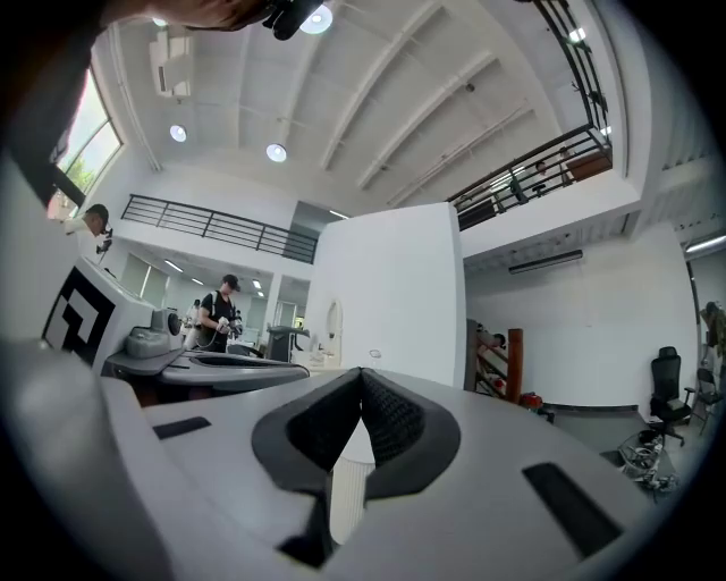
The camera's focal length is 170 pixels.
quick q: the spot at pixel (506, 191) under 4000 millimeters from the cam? Yes
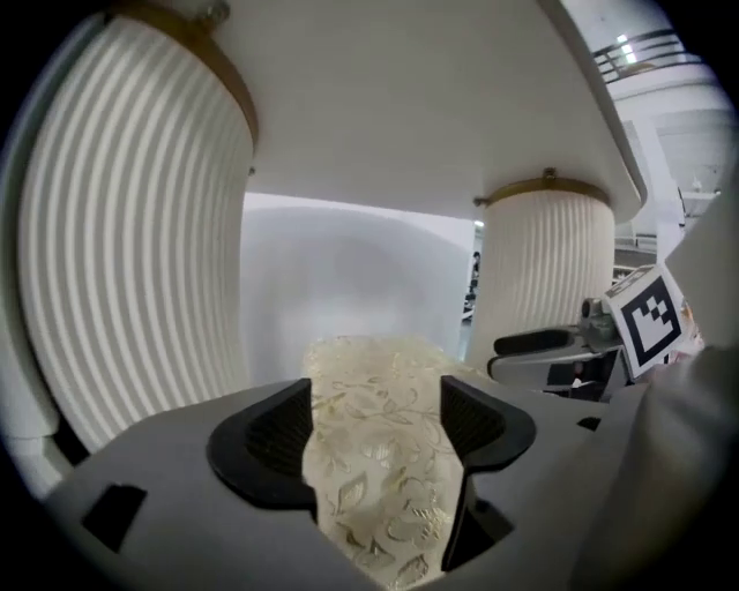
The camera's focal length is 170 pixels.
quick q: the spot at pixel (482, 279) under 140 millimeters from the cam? No
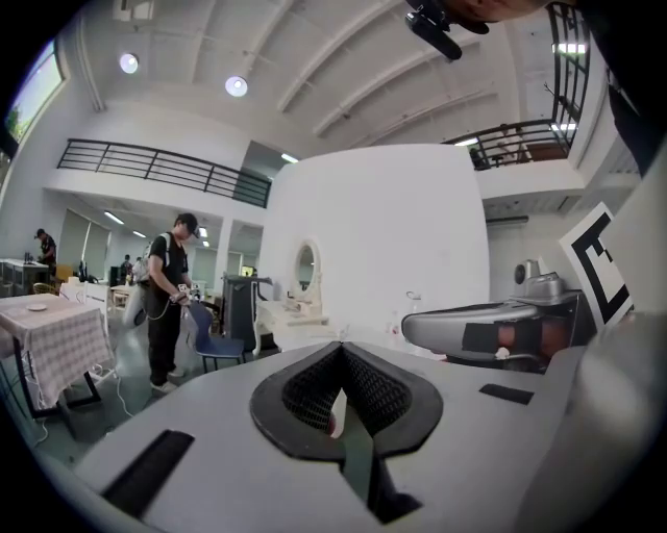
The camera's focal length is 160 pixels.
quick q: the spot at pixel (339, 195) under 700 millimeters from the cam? No
